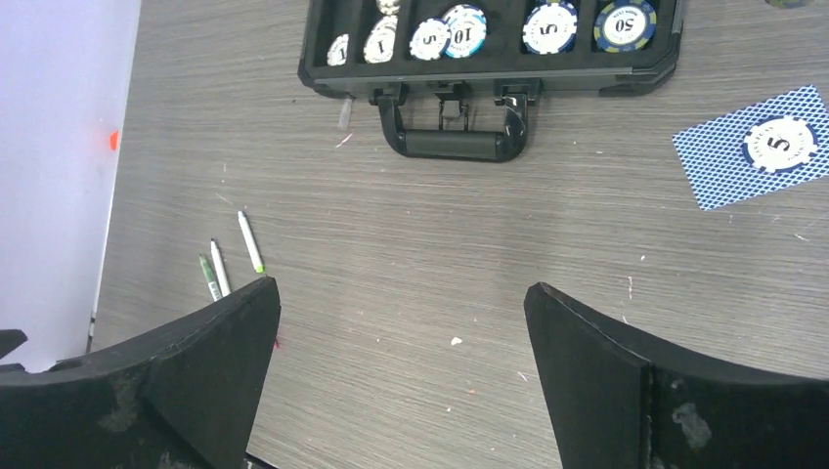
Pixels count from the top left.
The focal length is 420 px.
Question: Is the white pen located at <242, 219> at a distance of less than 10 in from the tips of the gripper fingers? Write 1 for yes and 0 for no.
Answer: 0

